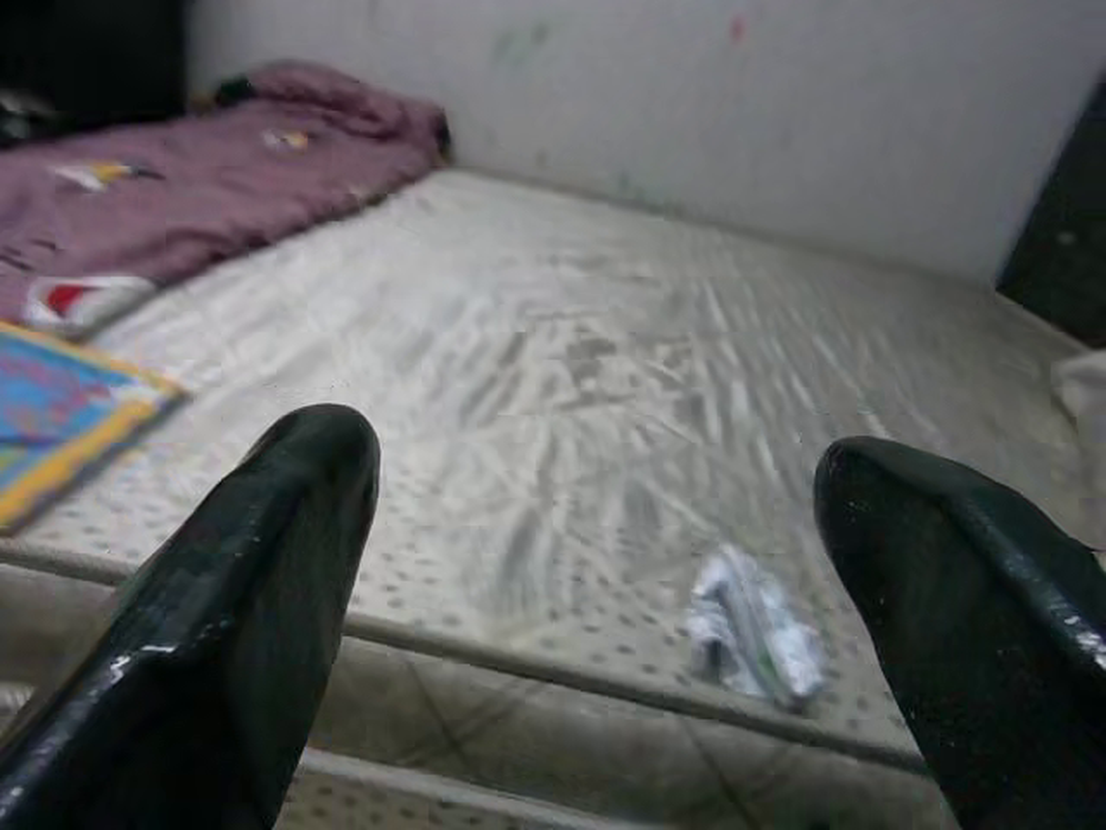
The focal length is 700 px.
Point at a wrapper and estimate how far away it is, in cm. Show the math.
Pixel: (752, 626)
Edge pixels: (736, 690), (779, 583)
Span in the image = √((779 - 736)² + (690 - 583)²) = 115 px
Actual span ≈ 6.2 cm
Distance = focal length · actual span / span in the image = 700 · 6.2 / 115 = 37.7 cm
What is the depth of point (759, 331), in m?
0.916
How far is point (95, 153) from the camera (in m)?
0.948
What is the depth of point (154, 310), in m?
0.631
